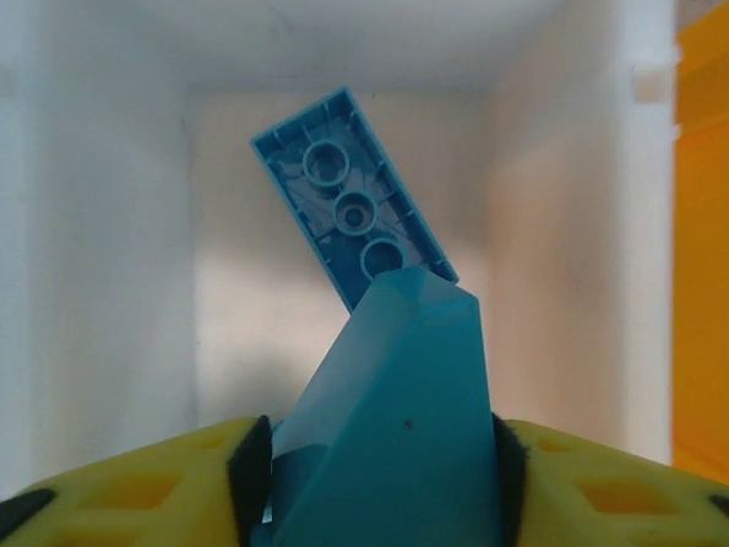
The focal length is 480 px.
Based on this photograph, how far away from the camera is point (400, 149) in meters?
0.156

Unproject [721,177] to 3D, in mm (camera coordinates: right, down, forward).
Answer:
(74, -20, 97)

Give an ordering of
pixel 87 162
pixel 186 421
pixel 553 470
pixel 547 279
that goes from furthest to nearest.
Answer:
pixel 186 421 → pixel 547 279 → pixel 87 162 → pixel 553 470

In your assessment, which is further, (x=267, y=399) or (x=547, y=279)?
(x=267, y=399)

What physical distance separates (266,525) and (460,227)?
0.351ft

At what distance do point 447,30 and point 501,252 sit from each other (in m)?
0.069

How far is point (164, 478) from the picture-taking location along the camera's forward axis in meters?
0.070

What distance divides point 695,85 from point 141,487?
13.5 cm

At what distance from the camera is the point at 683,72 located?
0.110 metres

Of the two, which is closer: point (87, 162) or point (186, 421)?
point (87, 162)

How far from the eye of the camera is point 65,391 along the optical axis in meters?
0.086

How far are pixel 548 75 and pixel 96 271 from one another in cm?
10.8

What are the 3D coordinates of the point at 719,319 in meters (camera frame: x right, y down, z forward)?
(0.073, 0.009, 0.095)

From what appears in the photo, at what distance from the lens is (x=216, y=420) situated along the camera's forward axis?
6.19 inches

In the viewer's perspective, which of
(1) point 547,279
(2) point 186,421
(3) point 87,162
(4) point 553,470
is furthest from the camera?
(2) point 186,421

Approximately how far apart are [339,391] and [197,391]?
0.086 metres

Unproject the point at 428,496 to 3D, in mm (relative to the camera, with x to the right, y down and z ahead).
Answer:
(11, 37, 80)

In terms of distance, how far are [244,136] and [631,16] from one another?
0.112 m

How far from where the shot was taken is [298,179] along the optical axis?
0.131 meters

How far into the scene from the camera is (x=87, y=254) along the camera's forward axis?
9.3 centimetres

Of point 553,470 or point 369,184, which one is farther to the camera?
point 369,184

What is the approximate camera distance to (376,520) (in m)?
0.079

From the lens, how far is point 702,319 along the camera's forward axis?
0.328 ft
